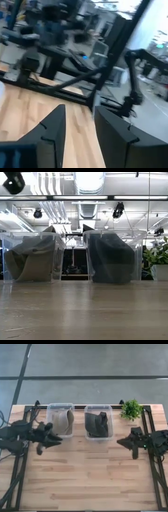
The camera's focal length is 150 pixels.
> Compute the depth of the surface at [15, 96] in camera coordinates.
62.1 centimetres
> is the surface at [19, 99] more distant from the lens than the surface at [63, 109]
yes
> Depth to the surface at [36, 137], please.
6.1 centimetres
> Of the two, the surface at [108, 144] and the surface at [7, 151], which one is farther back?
the surface at [108, 144]
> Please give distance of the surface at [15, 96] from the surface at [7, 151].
65.1 centimetres
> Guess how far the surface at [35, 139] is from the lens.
5.9 centimetres
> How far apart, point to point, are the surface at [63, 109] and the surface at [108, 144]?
3.4 centimetres
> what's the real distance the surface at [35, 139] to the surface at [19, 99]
61.9 centimetres
